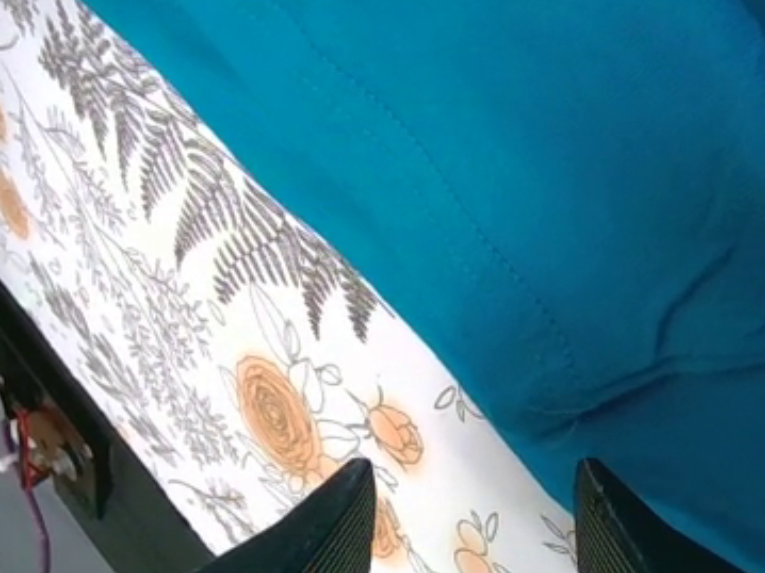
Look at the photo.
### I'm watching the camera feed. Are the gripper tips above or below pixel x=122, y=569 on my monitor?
The gripper tips appear above pixel x=122, y=569 in the picture.

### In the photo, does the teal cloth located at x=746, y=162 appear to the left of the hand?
No.

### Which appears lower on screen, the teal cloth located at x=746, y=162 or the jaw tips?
In the photo, the jaw tips appear lower than the teal cloth located at x=746, y=162.

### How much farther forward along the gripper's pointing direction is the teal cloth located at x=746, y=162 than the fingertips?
Along where the gripper points, the separation between its tips and the teal cloth located at x=746, y=162 is 0.3 in.

